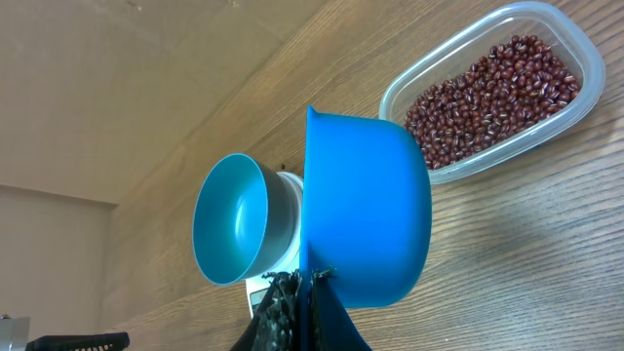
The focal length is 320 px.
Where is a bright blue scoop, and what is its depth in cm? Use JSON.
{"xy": [367, 190], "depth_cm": 10.3}
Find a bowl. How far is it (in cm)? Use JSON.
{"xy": [529, 18], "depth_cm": 24.8}
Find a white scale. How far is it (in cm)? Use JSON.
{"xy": [289, 259], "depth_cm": 40.5}
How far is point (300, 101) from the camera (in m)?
0.510
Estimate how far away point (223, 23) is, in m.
0.532
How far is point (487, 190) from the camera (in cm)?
29.8
